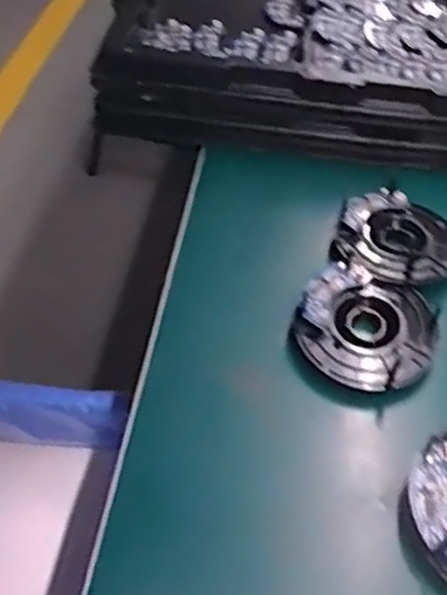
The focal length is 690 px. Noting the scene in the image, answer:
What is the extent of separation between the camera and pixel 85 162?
1730 mm

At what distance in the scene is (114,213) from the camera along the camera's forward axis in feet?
5.611

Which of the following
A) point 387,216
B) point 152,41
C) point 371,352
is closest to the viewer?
point 371,352

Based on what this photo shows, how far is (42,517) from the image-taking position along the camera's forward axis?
2.224 feet

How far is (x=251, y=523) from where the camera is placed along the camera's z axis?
2.103 ft

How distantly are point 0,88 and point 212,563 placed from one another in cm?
157.4

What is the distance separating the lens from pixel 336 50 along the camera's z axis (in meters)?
0.627

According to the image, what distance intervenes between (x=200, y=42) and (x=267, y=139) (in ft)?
0.374

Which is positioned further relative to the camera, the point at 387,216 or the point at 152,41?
the point at 152,41

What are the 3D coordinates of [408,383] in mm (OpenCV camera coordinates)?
(127, 59, 479)

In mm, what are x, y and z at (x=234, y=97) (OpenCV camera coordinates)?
(9, -180, 605)

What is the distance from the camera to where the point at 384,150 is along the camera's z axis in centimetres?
62.3

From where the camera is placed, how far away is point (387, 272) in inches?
20.71

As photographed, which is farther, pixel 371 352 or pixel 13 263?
pixel 13 263

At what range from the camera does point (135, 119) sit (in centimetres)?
63.7

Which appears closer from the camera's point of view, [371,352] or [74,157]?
[371,352]

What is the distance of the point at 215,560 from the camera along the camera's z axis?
0.637 m

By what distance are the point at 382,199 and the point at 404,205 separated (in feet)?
0.062

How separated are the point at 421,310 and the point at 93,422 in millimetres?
333

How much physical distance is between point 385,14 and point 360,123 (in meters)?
0.171

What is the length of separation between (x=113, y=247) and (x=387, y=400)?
130.1cm

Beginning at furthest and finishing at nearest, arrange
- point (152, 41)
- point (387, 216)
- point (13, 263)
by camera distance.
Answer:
point (13, 263)
point (152, 41)
point (387, 216)

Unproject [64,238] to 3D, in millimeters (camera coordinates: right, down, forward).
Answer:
(-378, -148, 1721)
